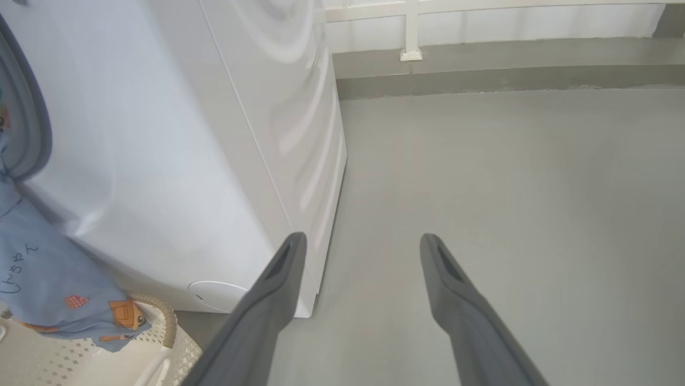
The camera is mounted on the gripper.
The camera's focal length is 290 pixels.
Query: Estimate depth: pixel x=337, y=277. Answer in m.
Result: 0.520 meters.
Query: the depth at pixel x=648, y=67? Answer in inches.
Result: 32.0 inches.
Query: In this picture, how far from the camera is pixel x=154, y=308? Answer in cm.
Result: 37.2 centimeters.
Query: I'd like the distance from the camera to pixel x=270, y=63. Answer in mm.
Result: 324 millimeters.
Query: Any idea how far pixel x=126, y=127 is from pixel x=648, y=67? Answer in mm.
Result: 1275 millimeters.
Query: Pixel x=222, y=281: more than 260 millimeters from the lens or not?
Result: Yes.
